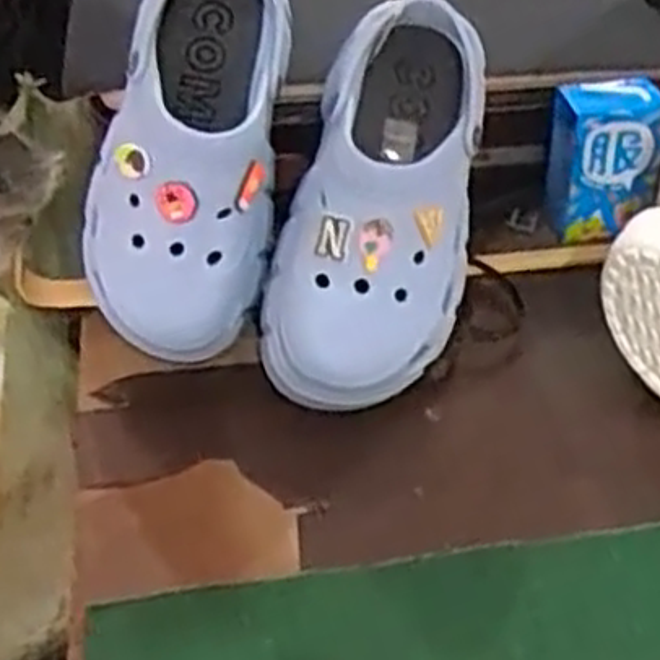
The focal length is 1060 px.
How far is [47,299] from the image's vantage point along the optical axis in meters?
0.690

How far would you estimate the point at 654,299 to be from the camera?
1.954 ft

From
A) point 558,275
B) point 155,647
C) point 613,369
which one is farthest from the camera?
point 558,275

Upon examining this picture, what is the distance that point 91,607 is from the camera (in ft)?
1.784

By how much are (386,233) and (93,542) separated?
223 mm

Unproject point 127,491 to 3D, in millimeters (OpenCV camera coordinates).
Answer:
(-110, 85, 591)

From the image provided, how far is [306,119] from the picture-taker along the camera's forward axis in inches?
27.56

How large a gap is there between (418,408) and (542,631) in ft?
0.483

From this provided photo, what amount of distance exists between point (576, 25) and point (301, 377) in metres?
0.339

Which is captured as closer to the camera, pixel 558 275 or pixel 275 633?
pixel 275 633

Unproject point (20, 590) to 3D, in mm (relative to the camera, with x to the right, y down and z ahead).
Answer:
(-159, 131, 566)

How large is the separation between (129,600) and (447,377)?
225mm

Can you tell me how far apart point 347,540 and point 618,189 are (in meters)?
0.309

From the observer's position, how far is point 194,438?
0.624m

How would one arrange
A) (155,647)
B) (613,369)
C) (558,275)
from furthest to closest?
(558,275) > (613,369) > (155,647)

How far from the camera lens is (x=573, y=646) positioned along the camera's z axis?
530mm

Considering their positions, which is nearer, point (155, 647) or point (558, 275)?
point (155, 647)

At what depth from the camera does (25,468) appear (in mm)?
617

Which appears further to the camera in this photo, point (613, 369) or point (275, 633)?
point (613, 369)

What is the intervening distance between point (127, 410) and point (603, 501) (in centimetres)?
27.5

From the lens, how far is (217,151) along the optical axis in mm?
574

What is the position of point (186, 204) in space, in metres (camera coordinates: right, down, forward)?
(-0.081, -0.071, 0.587)

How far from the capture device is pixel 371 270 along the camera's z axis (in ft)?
1.890
